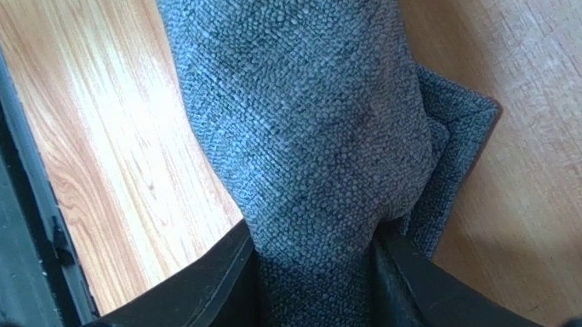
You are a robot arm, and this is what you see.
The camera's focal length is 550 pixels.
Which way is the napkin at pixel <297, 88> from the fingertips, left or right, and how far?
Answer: left 4 mm
